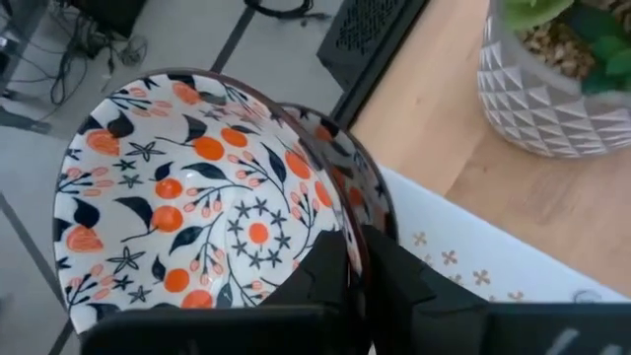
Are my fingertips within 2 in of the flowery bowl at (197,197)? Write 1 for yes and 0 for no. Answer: 0
